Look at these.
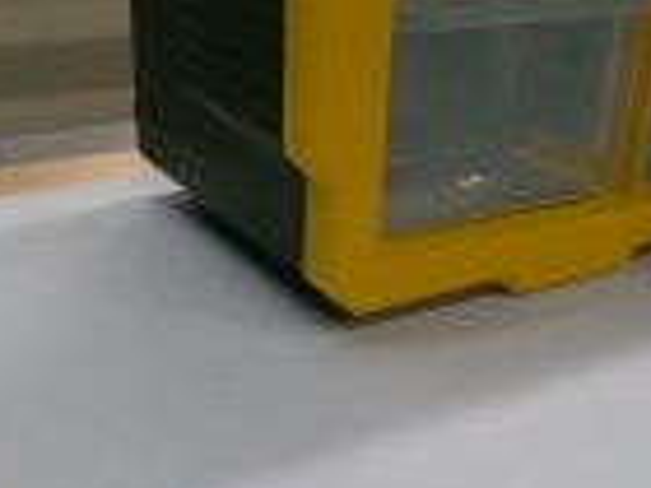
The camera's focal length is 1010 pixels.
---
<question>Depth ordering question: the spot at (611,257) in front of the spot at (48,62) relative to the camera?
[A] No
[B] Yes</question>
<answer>B</answer>
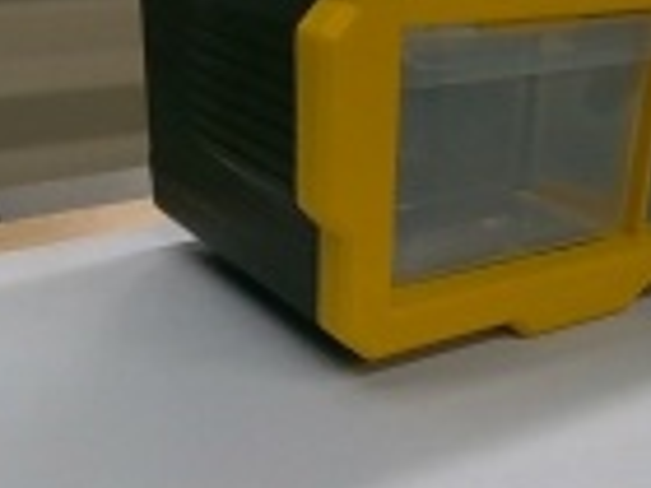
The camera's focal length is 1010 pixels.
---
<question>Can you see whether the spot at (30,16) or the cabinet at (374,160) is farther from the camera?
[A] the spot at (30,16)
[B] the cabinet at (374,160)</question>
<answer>A</answer>
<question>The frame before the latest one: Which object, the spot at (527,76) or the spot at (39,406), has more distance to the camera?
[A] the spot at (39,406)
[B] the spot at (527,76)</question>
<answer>B</answer>
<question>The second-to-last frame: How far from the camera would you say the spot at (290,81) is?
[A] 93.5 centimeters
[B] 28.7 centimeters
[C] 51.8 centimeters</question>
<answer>B</answer>
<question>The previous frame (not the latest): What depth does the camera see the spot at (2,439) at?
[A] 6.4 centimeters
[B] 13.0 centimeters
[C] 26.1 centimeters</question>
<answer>C</answer>
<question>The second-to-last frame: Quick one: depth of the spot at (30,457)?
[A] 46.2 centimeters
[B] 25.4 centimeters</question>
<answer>B</answer>
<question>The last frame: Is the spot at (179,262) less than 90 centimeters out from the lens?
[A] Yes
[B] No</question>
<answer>A</answer>
